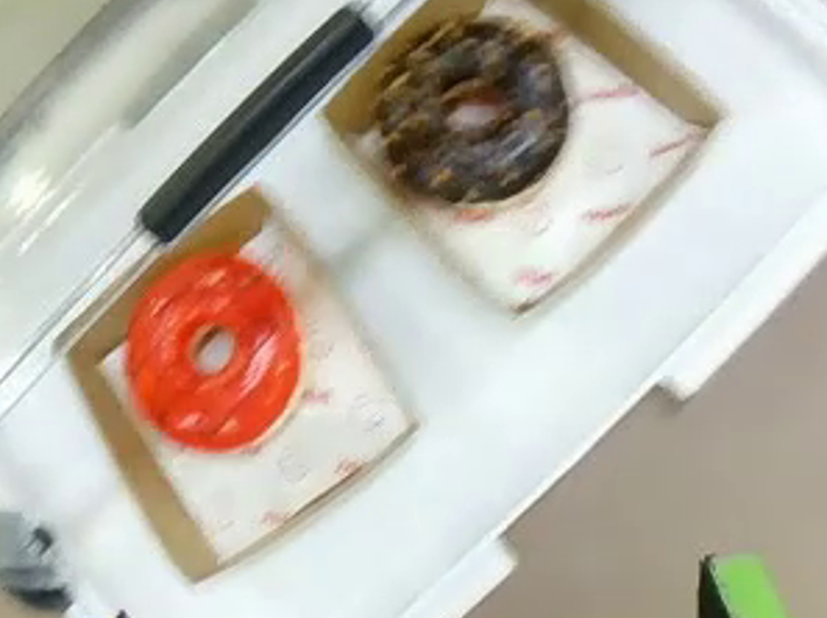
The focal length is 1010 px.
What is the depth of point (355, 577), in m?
0.453
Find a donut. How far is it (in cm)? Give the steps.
Pixel: (213, 352)
Edge pixels: (214, 254), (214, 449)
Span in pixels = 449 − 254 = 195 px
Real span ≈ 9.1 cm
Distance from the camera = focal length × real span / span in pixels = 1010 × 9.1 / 195 = 47.1 cm
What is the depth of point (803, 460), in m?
0.411
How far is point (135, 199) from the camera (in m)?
0.299
